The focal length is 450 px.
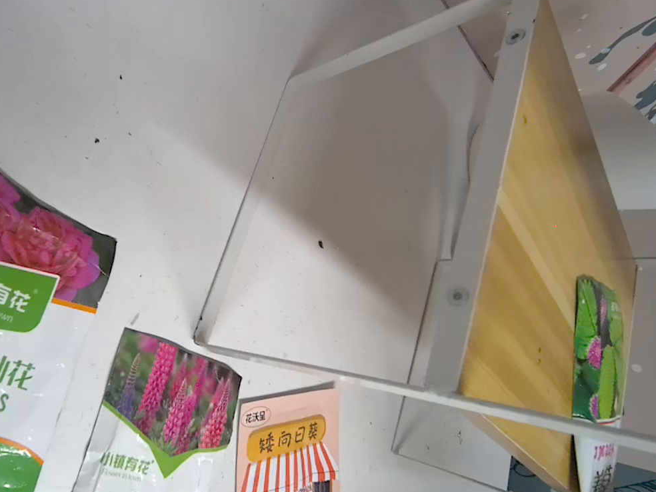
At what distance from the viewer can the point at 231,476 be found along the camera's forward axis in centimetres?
30.1

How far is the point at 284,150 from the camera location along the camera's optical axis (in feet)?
1.17

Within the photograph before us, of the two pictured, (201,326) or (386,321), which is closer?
(201,326)

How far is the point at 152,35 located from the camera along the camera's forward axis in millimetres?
261

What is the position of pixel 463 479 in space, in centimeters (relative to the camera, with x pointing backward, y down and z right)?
(-61.2, 27.3, 15.9)

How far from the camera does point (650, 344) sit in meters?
0.79

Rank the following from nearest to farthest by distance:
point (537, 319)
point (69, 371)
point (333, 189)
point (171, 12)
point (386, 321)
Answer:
point (69, 371) → point (537, 319) → point (171, 12) → point (333, 189) → point (386, 321)

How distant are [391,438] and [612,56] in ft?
1.86

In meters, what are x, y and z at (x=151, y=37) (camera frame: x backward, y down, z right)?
(-0.260, -0.118, -0.106)

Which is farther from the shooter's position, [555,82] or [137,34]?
[555,82]

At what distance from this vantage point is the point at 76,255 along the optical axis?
0.690 feet

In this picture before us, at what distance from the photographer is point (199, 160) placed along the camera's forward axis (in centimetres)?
28.7

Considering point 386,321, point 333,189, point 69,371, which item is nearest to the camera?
point 69,371

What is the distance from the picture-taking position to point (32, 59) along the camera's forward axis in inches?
7.92

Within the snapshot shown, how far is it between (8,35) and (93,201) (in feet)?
0.28

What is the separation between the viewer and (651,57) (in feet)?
2.42

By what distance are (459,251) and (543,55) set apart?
0.369 feet

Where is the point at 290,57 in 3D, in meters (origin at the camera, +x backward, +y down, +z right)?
(-0.365, -0.137, -0.033)

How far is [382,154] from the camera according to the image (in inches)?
18.54

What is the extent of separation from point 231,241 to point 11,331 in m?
0.16

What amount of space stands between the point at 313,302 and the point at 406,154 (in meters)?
0.20

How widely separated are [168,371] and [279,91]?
0.699ft
